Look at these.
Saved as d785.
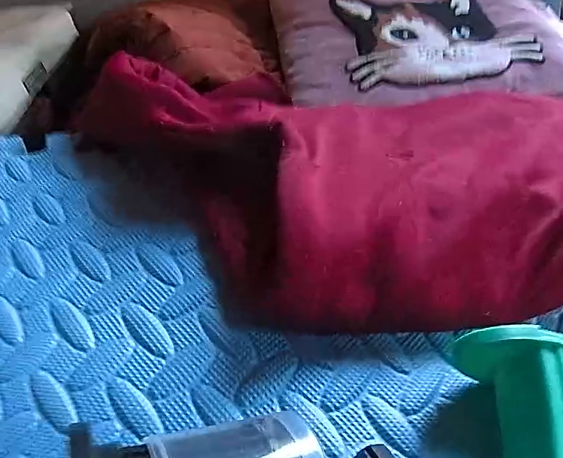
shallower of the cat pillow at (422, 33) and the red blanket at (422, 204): The red blanket.
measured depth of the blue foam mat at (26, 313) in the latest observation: 6.7 inches.
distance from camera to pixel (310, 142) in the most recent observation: 8.2 inches.
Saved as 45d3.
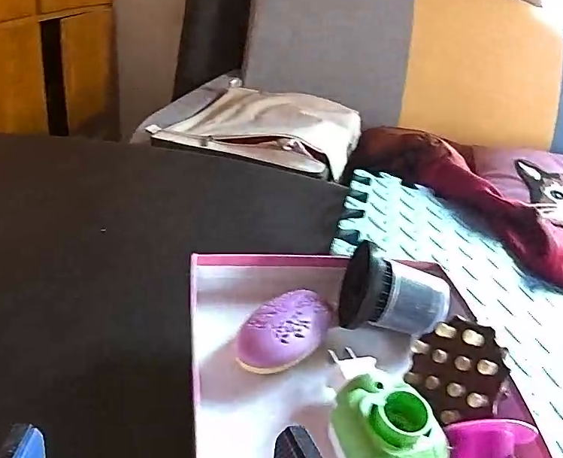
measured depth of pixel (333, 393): 9.9 inches.
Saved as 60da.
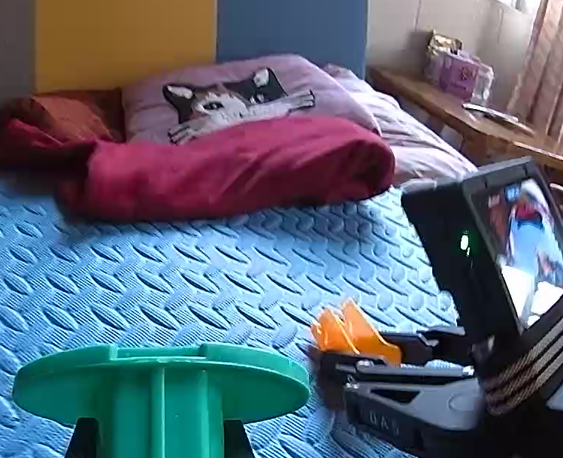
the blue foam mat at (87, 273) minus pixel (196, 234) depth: -2.8 inches.
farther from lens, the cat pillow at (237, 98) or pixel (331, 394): The cat pillow at (237, 98).
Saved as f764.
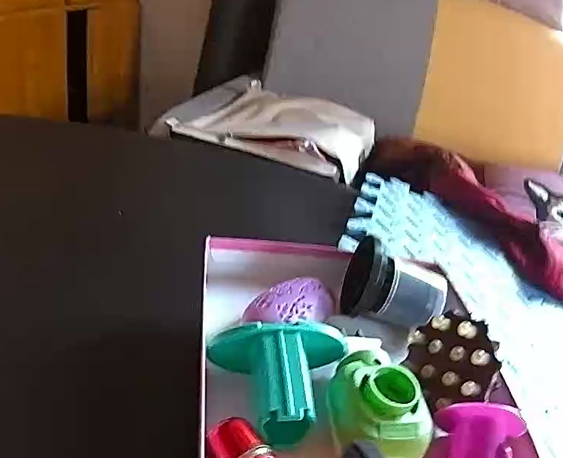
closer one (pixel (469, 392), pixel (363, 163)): Pixel (469, 392).
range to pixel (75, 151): 21.3 inches.
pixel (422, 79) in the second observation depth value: 39.0 inches.
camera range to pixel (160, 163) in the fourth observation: 20.8 inches.
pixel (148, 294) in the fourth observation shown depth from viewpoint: 12.6 inches.
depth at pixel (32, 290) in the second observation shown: 12.3 inches.
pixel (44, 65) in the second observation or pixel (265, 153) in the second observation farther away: Pixel (44, 65) in the second observation.
